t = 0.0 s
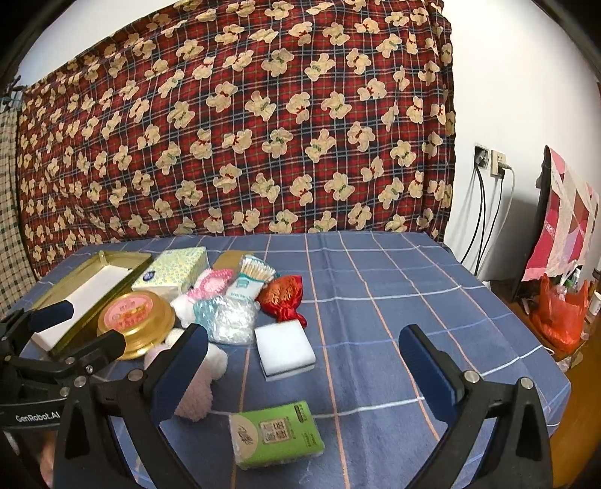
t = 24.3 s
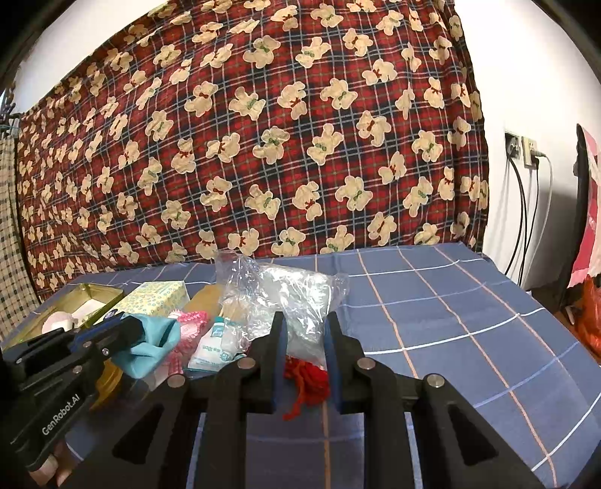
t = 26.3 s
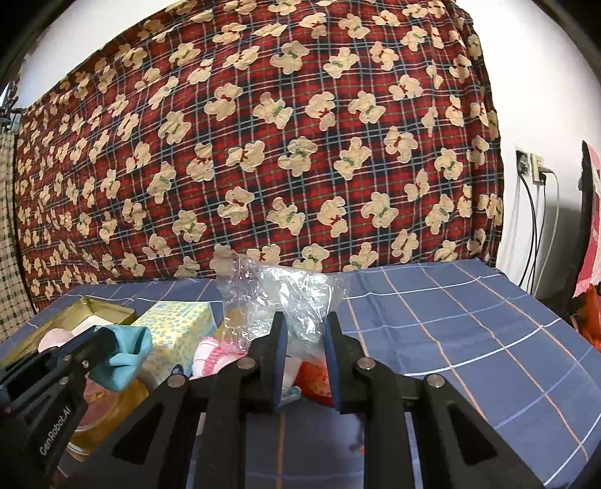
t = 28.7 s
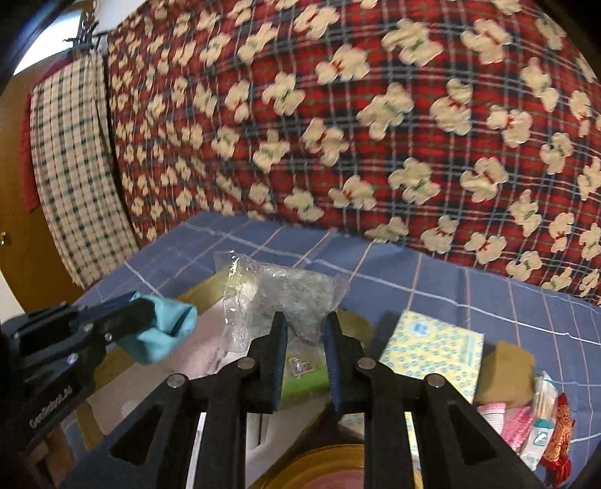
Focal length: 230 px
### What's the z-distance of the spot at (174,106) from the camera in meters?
0.390

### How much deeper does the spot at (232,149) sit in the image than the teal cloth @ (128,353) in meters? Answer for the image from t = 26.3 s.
0.264

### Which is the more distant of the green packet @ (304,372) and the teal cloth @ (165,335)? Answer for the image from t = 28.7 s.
green packet

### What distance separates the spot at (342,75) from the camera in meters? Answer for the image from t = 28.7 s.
0.237

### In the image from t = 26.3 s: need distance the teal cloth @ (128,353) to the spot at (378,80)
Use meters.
0.557

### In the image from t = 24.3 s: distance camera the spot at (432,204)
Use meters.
0.446

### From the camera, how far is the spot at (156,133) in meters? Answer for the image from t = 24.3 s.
0.364

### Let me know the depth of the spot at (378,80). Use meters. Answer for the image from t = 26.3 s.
0.346

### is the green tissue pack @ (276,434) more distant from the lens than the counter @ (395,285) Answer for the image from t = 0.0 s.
No.

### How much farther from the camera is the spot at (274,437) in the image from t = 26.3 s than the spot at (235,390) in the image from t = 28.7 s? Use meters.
0.084

